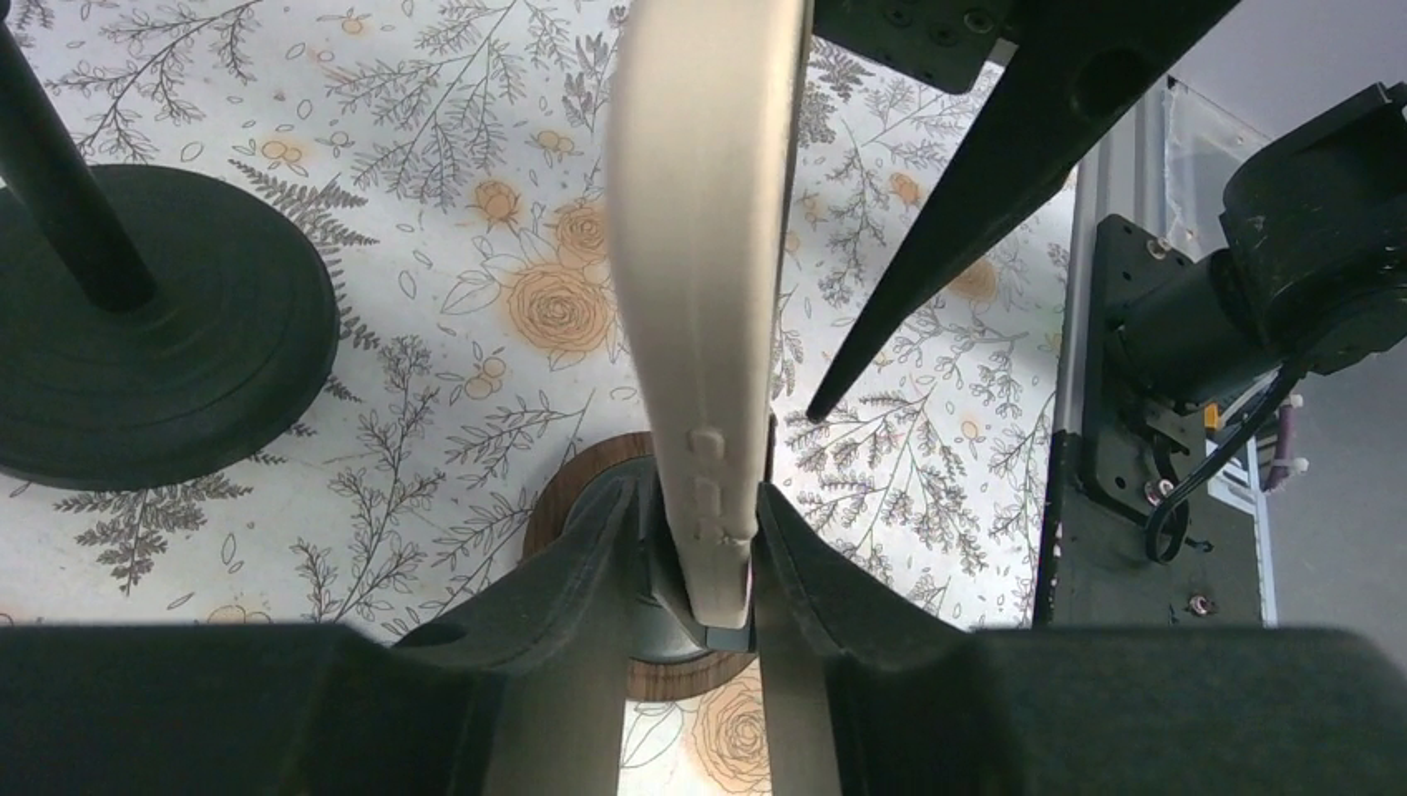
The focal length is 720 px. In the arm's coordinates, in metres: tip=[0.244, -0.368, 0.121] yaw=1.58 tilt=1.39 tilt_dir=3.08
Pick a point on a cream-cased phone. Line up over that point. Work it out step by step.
Cream-cased phone: pixel (710, 73)
Going straight down, the gripper lands at: (591, 611)
Error right in the image ≈ -0.033 m (measured in the arm's xy plane; from this camera angle, the point appears right of the landing spot)
Error up in the image ≈ -0.009 m (measured in the arm's xy plane; from this camera angle, the point appears above the landing spot)
Image right, in the arm's axes = (cos(yaw), sin(yaw)) = (cos(1.58), sin(1.58)) = (-0.009, 1.000)
Image up, in the arm's axes = (-sin(yaw), cos(yaw)) = (-1.000, -0.009)
Move = error right × image right + error up × image up = -0.033 × (-0.009, 1.000) + (-0.009) × (-1.000, -0.009) = (0.009, -0.033) m
New position = tip + move = (0.244, -0.368) + (0.009, -0.033) = (0.253, -0.401) m
Length of the move = √(0.009² + (-0.033)²) = 0.034 m
Lined up before the move (within 0.02 m)? 0.034 ≥ 0.02, so no
